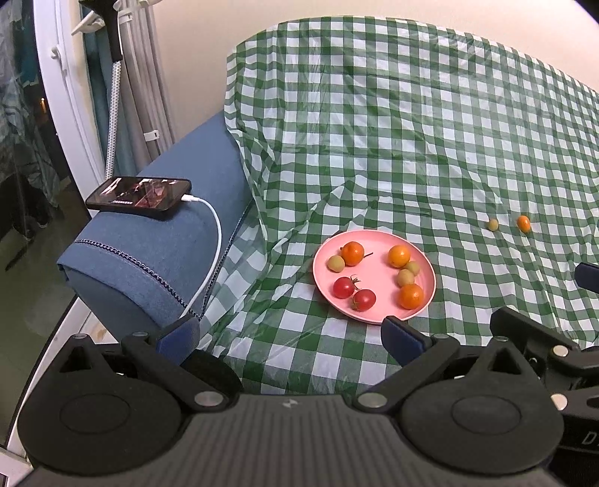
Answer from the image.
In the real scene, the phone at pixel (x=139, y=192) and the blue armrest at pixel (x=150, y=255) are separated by 113 mm, point to point.
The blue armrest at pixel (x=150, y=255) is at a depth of 291 mm.
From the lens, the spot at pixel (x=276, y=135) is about 640 mm away.
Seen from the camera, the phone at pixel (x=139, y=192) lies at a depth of 342 mm.
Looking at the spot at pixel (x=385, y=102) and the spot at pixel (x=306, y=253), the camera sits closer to the spot at pixel (x=306, y=253).
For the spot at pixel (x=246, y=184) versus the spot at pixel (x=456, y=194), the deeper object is the spot at pixel (x=456, y=194).
